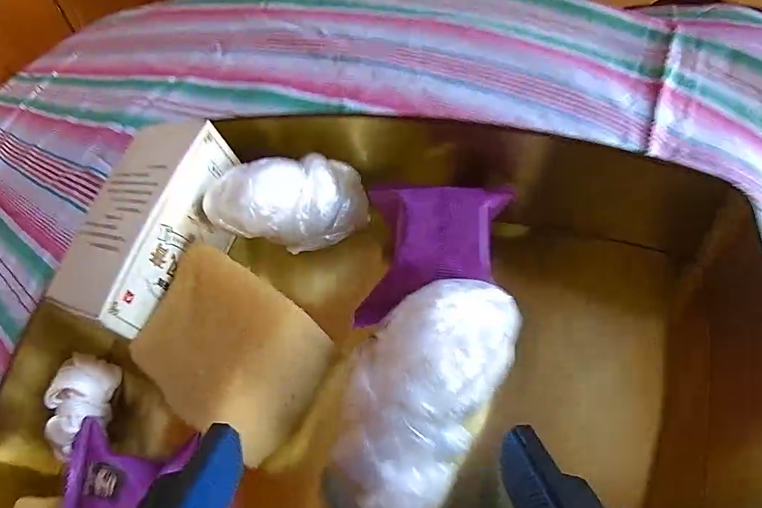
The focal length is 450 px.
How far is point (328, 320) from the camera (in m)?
0.186
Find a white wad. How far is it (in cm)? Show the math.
Location: (432, 392)
Endpoints: (359, 506), (473, 279)
Span in pixels = √((473 - 359)² + (506 - 279)²) = 254 px
Real span ≈ 7.3 cm
Distance from the camera = focal length × real span / span in pixels = 450 × 7.3 / 254 = 12.9 cm
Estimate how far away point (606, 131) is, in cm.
20.9
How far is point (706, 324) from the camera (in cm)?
14.5
